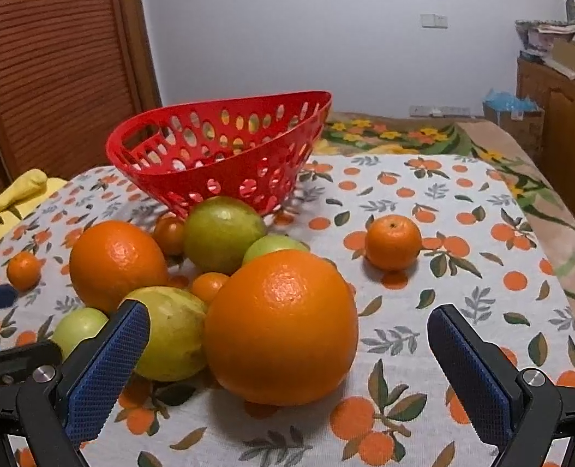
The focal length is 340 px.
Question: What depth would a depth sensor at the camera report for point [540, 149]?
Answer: 144.5 cm

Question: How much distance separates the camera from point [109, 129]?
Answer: 115.5 cm

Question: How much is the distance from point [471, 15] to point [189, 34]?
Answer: 192.1 cm

